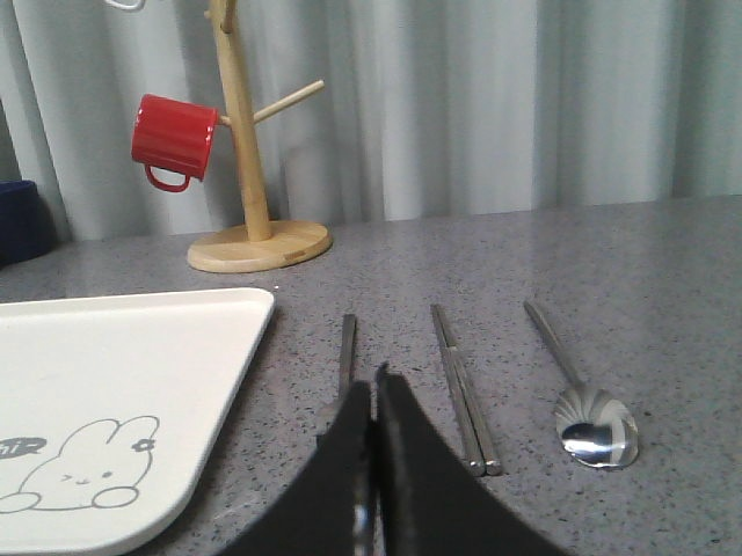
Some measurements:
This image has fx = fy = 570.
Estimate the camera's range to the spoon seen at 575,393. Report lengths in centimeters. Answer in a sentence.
In camera coordinates, the spoon seen at 575,393 has a depth of 31.0 cm.
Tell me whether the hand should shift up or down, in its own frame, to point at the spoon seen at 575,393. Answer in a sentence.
In the gripper's own frame, the vertical direction toward the spoon seen at 575,393 is down.
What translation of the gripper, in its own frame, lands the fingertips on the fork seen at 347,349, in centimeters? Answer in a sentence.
In the end effector's own frame, reaching the fork seen at 347,349 takes a move of 1.8 cm to the left, 11.4 cm down and 23.6 cm forward.
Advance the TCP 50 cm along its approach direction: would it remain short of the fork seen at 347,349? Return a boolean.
False
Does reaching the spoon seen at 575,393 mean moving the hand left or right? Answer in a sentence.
From the hand's current position, the spoon seen at 575,393 is to the right.
